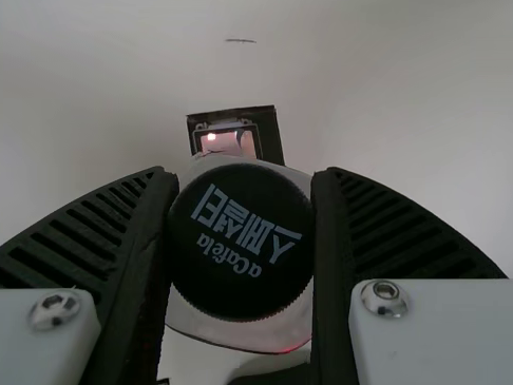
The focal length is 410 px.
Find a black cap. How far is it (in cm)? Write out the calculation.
Location: (239, 230)
Endpoints: (240, 164), (240, 320)
Size in pixels = 320 - 164 = 156 px
Actual size ≈ 3.9 cm
Distance = focal length × actual size / size in pixels = 410 × 3.9 / 156 = 10.2 cm
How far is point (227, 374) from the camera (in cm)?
29.9
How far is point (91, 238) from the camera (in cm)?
9.0
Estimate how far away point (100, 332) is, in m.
0.070
